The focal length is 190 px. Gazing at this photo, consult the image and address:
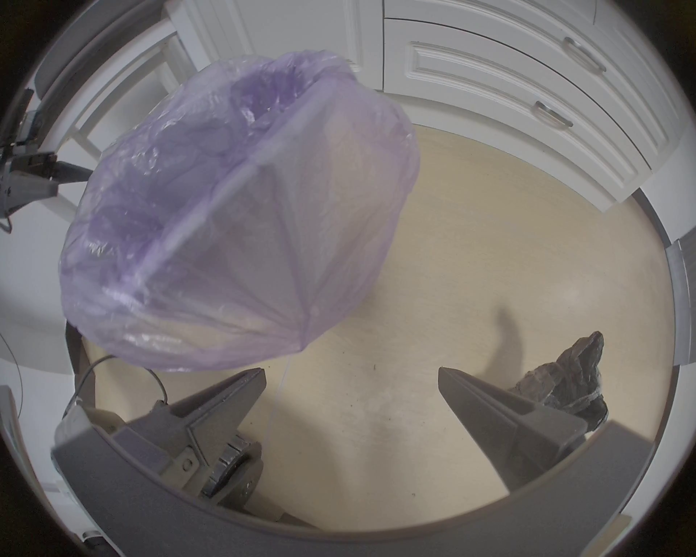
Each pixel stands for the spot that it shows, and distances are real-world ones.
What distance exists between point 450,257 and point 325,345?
0.24 m

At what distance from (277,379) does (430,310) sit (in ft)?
0.82

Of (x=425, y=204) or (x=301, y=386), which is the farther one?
(x=425, y=204)

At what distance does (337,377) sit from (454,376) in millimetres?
203

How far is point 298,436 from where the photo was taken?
220 millimetres

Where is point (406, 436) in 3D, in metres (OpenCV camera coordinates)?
(0.083, 0.220, 0.209)

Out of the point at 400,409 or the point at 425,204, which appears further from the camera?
the point at 425,204

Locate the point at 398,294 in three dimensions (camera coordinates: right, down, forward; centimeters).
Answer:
(7.6, 2.3, 27.6)

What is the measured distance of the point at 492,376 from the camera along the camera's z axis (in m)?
0.22

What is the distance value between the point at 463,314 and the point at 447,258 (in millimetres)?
93

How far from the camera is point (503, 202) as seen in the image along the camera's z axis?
1.004 feet

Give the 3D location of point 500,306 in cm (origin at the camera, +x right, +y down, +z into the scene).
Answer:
(24.5, 4.4, 25.0)

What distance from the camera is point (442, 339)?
24.7 cm

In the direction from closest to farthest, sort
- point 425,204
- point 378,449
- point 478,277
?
1. point 378,449
2. point 478,277
3. point 425,204

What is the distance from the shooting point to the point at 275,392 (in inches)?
9.59

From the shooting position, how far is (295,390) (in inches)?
9.55

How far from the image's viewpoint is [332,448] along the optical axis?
21.1 cm

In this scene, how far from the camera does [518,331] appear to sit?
233mm

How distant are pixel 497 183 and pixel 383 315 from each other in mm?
389

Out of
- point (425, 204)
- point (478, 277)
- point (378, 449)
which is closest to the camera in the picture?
point (378, 449)

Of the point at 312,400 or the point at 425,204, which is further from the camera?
the point at 425,204

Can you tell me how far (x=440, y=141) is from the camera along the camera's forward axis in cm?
37.1

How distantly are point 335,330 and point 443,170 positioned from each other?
38.4 centimetres
